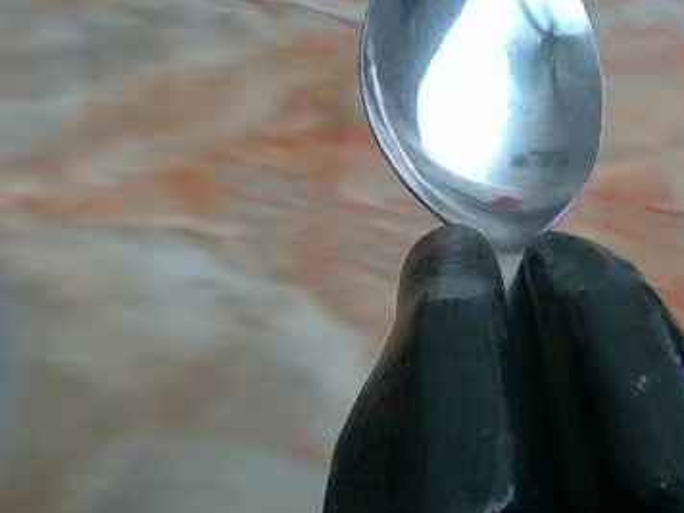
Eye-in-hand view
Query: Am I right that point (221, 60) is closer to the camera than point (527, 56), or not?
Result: No.
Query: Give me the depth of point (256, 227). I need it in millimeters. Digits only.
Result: 272
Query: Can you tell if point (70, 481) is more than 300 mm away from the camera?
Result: No.
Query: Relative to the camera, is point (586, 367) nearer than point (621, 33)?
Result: Yes.
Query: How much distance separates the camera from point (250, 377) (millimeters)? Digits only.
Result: 212
